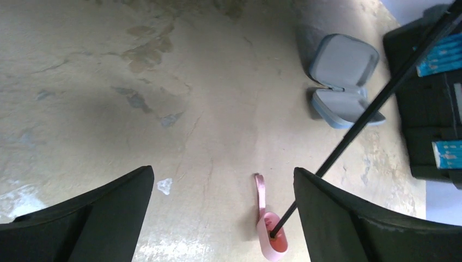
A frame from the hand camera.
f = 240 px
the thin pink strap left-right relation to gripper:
Right
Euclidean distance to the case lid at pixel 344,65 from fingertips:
37.5 cm
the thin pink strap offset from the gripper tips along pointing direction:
8.3 cm
